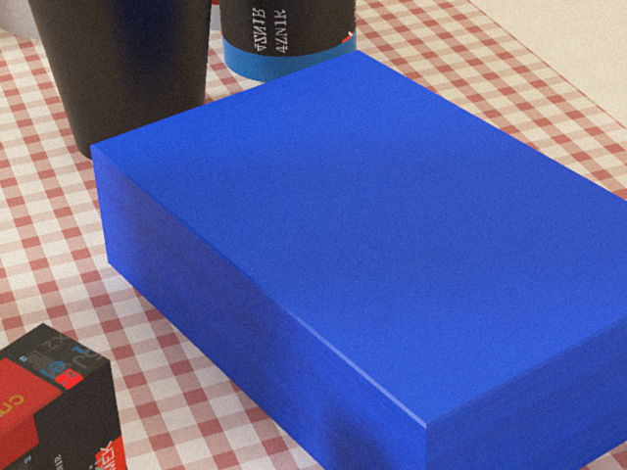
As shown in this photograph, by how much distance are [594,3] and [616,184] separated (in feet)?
6.14

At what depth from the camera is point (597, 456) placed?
0.42 meters

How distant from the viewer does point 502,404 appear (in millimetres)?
375

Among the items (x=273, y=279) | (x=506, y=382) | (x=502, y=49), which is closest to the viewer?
(x=506, y=382)

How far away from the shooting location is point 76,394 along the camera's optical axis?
1.180 ft

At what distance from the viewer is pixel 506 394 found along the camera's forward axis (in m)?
0.37

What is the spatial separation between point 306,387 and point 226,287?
1.84 inches

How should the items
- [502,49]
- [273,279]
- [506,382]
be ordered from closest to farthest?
[506,382] → [273,279] → [502,49]

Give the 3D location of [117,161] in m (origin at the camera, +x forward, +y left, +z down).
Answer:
(0.482, 0.073, -0.027)

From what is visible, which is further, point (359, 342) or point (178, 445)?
point (178, 445)

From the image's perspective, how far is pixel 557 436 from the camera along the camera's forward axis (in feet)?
1.32

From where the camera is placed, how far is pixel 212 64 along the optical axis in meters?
0.67

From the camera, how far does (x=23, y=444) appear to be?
0.35m

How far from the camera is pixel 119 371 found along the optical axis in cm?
46.9

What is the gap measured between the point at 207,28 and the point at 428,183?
0.522 ft

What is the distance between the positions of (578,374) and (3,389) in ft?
0.55

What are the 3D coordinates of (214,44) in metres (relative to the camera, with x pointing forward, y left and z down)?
(0.689, 0.053, -0.101)

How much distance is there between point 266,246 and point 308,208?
0.087 feet

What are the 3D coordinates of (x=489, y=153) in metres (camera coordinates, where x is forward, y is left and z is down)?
(0.478, -0.064, -0.030)

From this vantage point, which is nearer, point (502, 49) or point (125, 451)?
point (125, 451)

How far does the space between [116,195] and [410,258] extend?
0.13 meters

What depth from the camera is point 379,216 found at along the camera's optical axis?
17.52 inches

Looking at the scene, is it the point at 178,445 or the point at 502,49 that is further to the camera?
the point at 502,49
